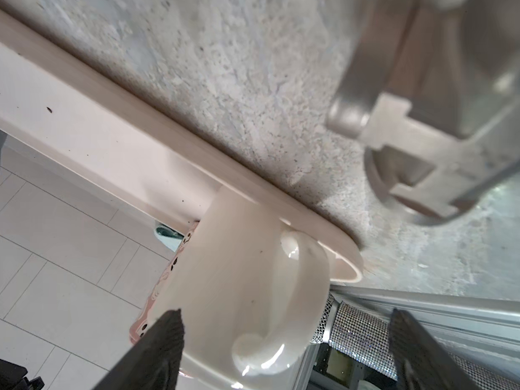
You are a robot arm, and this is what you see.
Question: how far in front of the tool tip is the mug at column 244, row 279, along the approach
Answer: 3.2 centimeters

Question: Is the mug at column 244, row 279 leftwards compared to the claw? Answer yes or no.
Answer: Yes

